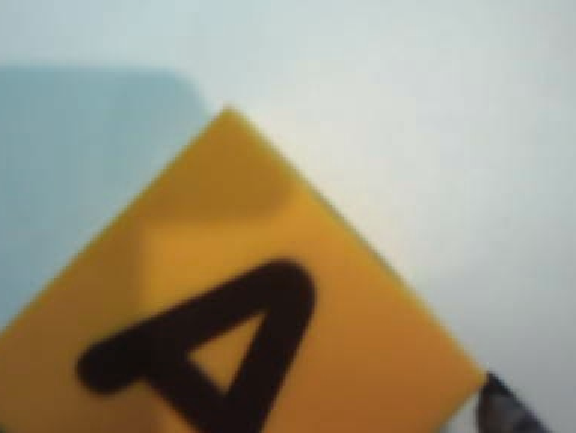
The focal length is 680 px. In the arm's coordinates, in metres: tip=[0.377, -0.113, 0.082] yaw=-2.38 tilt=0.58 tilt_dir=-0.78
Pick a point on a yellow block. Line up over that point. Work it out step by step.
Yellow block: pixel (226, 338)
Going straight down, the gripper lands at: (241, 397)
Offset right in the picture ~ -0.002 m
Offset up in the picture ~ 0.010 m
Picture right, in the arm's axes = (cos(yaw), sin(yaw)) = (cos(-2.38), sin(-2.38)) = (-0.724, -0.690)
Picture up, in the arm's axes = (-sin(yaw), cos(yaw)) = (0.690, -0.724)
Move = offset right * picture right + offset up * picture up = -0.002 * (-0.724, -0.690) + 0.010 * (0.690, -0.724) = (0.008, -0.006) m
Target = tip + move = (0.377, -0.113) + (0.008, -0.006) = (0.385, -0.119) m
Length of the move = sqrt(0.008**2 + (-0.006)**2) = 0.010 m
Lined up already (within 0.02 m)? 0.010 < 0.02, so yes
